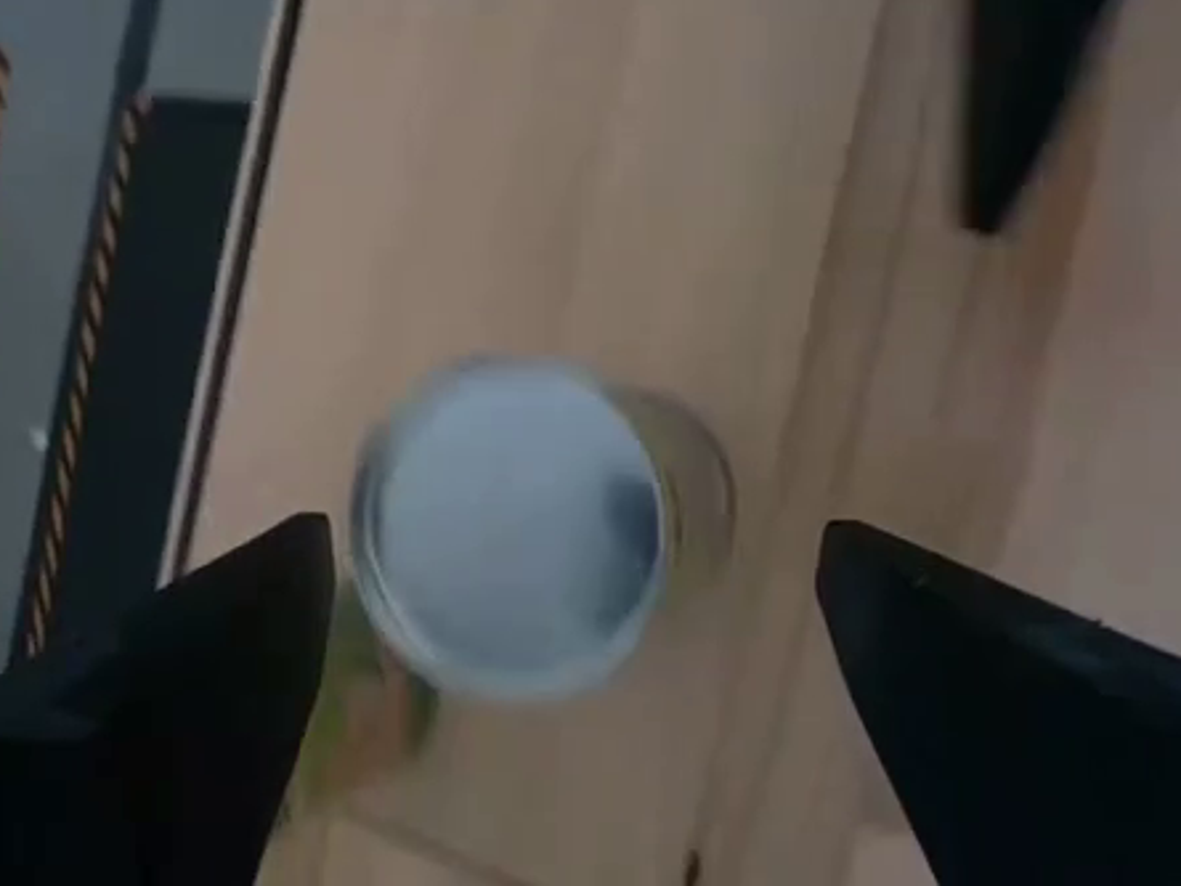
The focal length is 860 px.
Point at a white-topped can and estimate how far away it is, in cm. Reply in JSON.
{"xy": [513, 529], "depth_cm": 16.8}
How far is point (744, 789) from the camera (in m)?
0.285
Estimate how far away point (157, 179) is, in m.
1.445
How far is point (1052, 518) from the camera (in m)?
0.257
